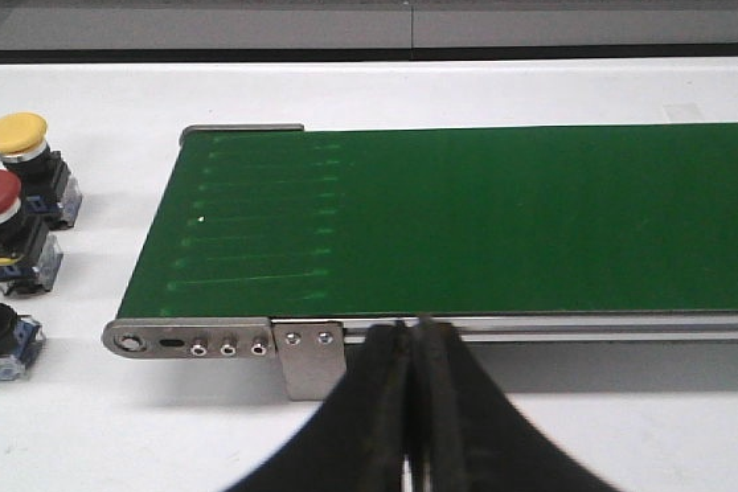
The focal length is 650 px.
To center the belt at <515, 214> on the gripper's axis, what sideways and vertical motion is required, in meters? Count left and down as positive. -0.063, 0.054
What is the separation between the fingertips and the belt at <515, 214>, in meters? 0.259
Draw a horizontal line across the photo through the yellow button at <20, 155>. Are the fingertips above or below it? below
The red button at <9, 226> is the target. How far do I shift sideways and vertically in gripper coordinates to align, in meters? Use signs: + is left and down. 0.228, 0.066
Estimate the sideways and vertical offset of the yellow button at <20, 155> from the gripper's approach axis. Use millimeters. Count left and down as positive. 236, 34
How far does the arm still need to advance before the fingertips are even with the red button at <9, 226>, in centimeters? 26.2
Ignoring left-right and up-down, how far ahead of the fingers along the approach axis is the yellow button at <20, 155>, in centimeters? 30.1
